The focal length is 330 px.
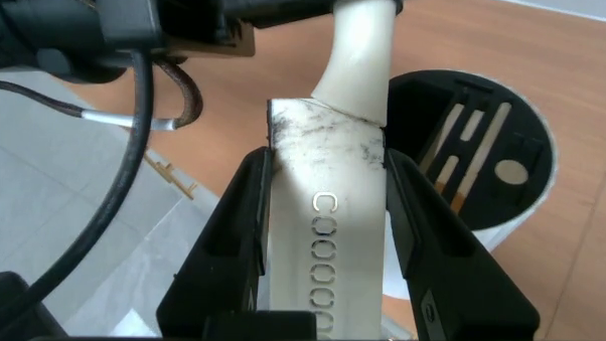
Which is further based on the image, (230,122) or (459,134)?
(230,122)

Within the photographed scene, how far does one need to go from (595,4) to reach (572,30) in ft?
0.15

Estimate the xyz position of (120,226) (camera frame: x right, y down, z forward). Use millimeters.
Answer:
(-687, 212, 1228)

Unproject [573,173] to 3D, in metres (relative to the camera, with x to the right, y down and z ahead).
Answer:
(0.355, 0.004, 0.426)

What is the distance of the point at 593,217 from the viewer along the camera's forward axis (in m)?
0.39

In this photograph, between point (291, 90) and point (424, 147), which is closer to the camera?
point (424, 147)

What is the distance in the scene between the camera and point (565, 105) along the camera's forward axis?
19.15 inches

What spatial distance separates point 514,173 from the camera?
232 millimetres

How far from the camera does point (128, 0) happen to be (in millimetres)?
125

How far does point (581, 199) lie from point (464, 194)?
0.29 m

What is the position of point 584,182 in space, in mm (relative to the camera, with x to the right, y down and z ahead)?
(362, 15, 417)

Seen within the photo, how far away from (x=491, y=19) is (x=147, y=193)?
47.50 inches

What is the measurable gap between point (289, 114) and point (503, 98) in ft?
0.69

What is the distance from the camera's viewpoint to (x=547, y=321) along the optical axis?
339 millimetres

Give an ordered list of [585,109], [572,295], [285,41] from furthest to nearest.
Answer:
[285,41]
[585,109]
[572,295]

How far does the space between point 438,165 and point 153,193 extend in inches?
48.61

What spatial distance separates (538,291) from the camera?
0.36 m

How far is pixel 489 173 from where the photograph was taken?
0.23 m

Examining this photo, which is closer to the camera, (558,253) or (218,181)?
(558,253)

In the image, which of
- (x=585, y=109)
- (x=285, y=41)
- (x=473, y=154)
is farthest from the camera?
(x=285, y=41)

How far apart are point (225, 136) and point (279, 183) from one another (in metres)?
0.46

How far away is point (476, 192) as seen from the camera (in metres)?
0.23

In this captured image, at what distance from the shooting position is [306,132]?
5.53 inches
